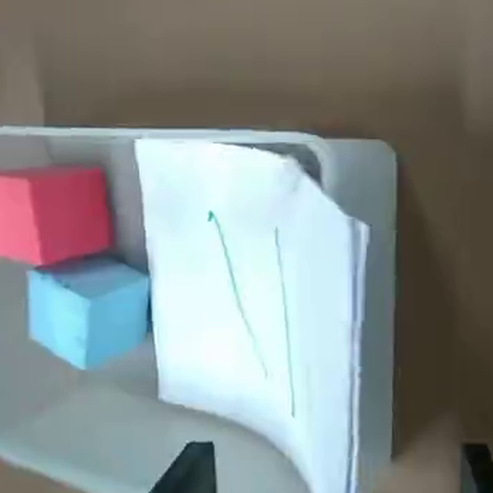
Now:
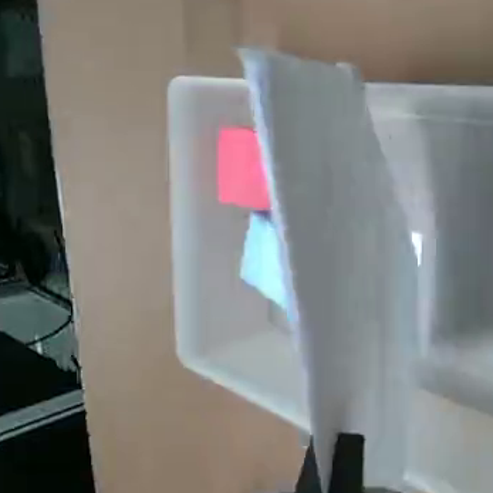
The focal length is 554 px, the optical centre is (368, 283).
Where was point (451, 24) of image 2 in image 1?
[214, 48]
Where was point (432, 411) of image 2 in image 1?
[260, 454]
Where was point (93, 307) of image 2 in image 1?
out of view
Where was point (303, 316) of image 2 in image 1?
moved
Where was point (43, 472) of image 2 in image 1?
out of view
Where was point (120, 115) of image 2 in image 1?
out of view
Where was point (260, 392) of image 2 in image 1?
[66, 469]
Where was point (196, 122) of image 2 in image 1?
out of view
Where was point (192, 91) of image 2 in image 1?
out of view
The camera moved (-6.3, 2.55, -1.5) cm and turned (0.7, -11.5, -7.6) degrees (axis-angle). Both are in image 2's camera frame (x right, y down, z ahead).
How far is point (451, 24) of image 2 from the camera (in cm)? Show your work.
Same point in image 1: (214, 48)
Lens distortion: small
With the camera's turn undone = (214, 48) rotated by (-0.7, 11.5, 7.6) degrees = (360, 52)
Parallax in x = 360 - 451 = -91 px
Pixels from centre = 360 - 368 = -8 px
Depth = (focal length * move right - pixels from centre * move ahead) / parallax = (554 * (-6.3) - (-8) * (-1.5)) / (-91) = (-3490.2 - 12) / (-91) = -3502.2 / (-91) = 38.5 cm
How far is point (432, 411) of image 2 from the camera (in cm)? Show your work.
Same point in image 1: (260, 454)
Lens distortion: small
With the camera's turn undone = (260, 454) rotated by (-0.7, 11.5, 7.6) degrees = (350, 449)
Parallax in x = 350 - 432 = -82 px
Pixels from centre = 350 - 368 = -18 px
Depth = (focal length * move right - pixels from centre * move ahead) / parallax = (554 * (-6.3) - (-18) * (-1.5)) / (-82) = (-3490.2 - 27) / (-82) = -3517.2 / (-82) = 42.9 cm
